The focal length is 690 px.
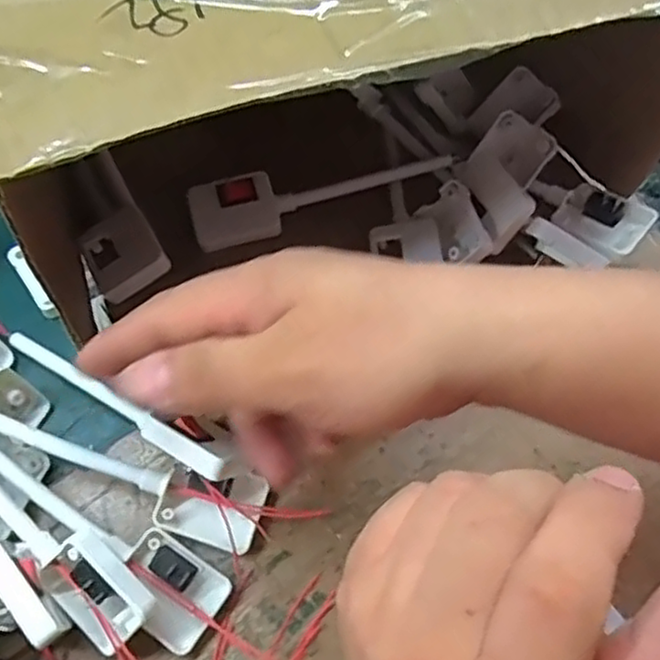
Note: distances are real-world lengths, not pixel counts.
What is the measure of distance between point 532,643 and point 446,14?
0.207m

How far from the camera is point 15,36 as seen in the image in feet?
0.768

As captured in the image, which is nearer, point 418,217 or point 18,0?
point 18,0

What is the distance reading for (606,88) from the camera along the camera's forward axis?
0.368m

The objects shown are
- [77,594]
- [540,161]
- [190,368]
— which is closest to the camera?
[190,368]

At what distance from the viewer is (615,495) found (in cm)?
17.3

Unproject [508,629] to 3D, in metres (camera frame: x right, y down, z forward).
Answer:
(0.042, 0.070, 0.161)

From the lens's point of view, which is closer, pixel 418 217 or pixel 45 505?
pixel 45 505

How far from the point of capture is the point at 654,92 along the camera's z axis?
0.338 meters

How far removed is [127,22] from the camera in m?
0.237

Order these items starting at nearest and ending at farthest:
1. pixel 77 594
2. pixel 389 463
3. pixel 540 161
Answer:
pixel 77 594 → pixel 389 463 → pixel 540 161

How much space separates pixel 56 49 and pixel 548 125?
0.301m

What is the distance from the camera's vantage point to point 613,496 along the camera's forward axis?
173 mm

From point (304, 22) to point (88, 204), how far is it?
0.195 meters

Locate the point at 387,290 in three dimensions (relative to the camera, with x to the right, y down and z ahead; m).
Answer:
(0.018, -0.013, 0.217)

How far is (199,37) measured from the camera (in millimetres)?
235

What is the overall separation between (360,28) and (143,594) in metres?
0.238

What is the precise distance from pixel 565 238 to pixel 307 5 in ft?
0.619

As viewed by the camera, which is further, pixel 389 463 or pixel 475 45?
pixel 389 463

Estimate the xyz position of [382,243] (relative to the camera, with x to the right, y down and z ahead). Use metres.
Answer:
(0.029, -0.048, 0.379)

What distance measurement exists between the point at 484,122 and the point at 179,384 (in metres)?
0.282

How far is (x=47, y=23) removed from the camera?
0.778 ft

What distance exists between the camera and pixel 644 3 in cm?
25.5
